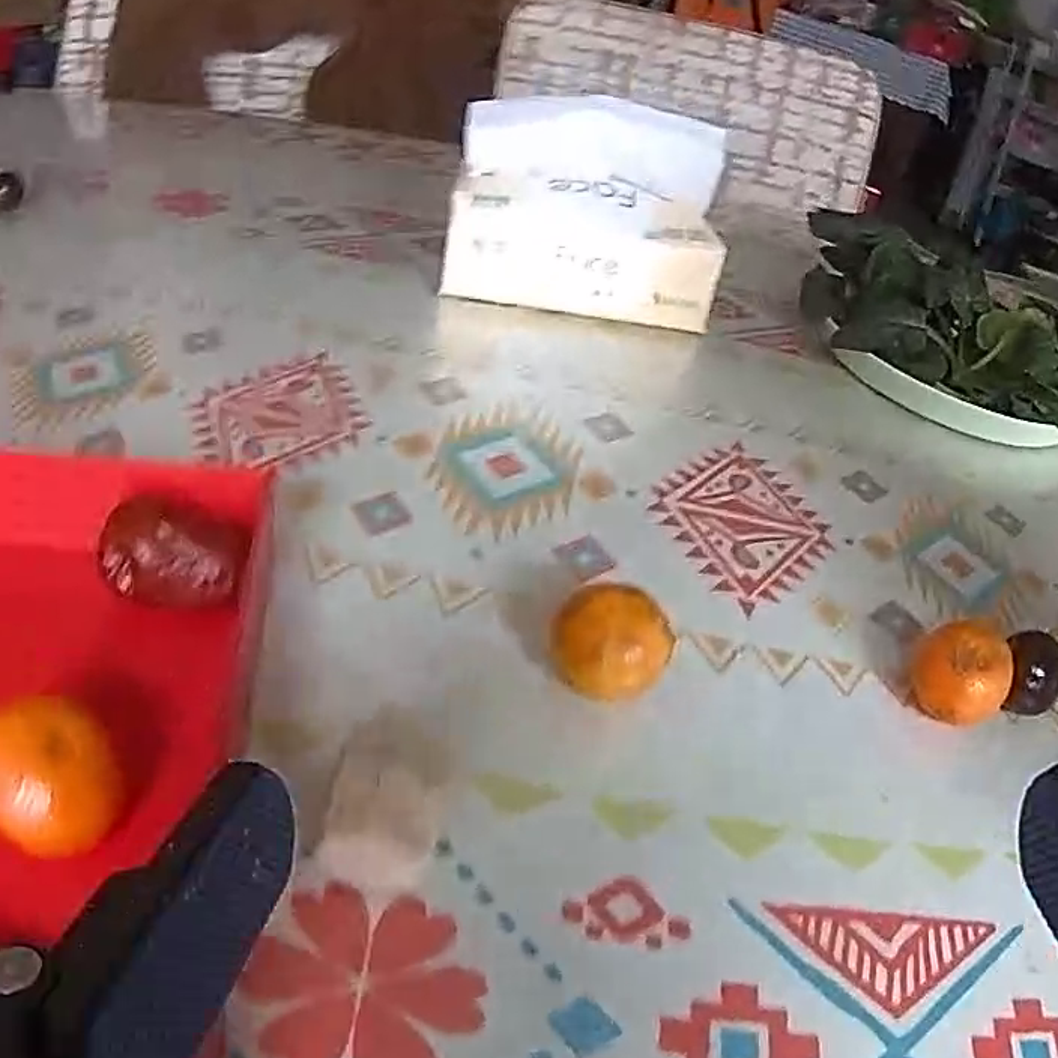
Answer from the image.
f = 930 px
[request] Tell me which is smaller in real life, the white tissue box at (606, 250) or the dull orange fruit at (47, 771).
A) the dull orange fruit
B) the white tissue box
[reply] A)
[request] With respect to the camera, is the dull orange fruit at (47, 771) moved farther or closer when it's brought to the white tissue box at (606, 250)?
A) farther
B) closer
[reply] A)
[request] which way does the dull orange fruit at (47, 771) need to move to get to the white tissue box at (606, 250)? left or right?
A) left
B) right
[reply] B)
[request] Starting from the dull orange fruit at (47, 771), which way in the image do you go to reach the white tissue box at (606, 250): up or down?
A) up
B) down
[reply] A)
